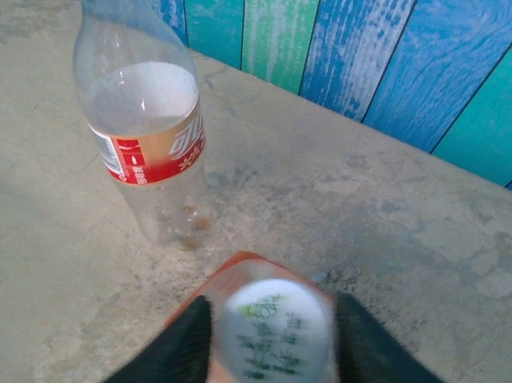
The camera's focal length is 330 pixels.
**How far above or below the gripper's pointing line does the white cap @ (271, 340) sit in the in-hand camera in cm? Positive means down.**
0.7

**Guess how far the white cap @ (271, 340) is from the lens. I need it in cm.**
9.5

